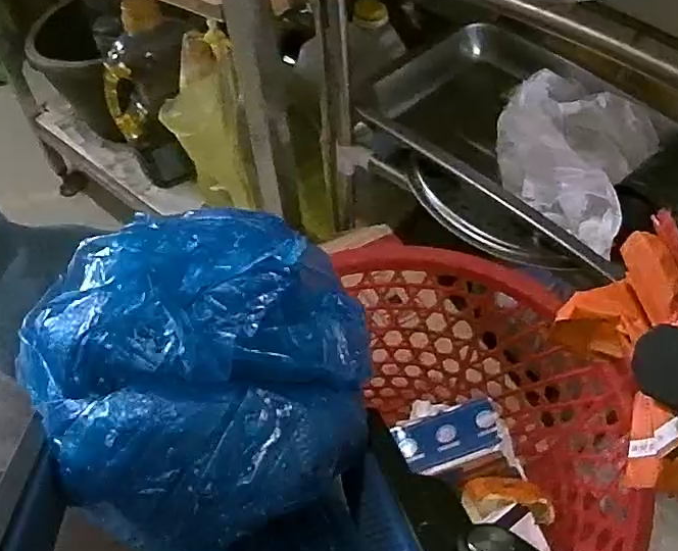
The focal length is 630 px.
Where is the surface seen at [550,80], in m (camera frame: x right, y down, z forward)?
(0.196, -0.170, 0.524)

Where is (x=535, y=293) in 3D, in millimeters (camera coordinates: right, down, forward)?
(104, 9, 318)

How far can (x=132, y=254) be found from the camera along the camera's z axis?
0.11 meters

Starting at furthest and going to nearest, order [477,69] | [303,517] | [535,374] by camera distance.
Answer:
[477,69], [535,374], [303,517]

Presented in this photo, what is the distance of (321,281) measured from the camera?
0.389 ft

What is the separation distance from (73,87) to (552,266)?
2.274 feet

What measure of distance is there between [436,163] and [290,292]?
0.41 metres

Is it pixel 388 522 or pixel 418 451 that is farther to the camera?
pixel 418 451

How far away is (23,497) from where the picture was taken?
81 millimetres

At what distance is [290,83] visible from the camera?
51.1 centimetres

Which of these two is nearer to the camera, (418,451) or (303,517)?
(303,517)

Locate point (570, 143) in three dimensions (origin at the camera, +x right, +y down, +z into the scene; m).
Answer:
(0.193, -0.104, 0.482)

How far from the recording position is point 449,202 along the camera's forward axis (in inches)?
19.09

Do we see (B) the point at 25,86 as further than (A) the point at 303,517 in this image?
Yes

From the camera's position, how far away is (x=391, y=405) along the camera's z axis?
1.345ft

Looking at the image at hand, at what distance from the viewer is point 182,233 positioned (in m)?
0.12

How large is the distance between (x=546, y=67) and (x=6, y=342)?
0.51m

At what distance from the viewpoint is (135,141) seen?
801 millimetres

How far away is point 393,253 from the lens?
1.109 ft

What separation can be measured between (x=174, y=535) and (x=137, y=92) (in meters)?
0.75

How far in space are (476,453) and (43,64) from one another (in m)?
0.77

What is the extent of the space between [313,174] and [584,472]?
1.235ft

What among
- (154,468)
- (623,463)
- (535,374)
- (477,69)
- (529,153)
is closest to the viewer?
(154,468)
